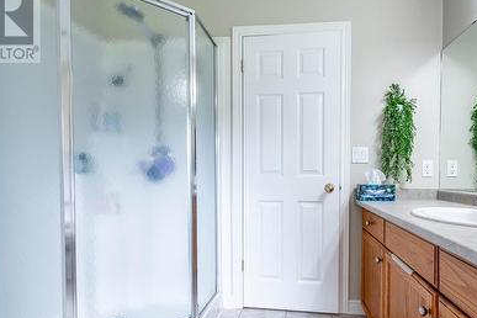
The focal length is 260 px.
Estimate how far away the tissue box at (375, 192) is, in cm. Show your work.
Edges: (355, 192), (396, 192)
Actual span ≈ 26.4 cm
Span in the image = 396 − 355 = 41 px
Distance from the camera = focal length × actual span ÷ span in the image = 260 × 26.4 ÷ 41 = 167.4 cm
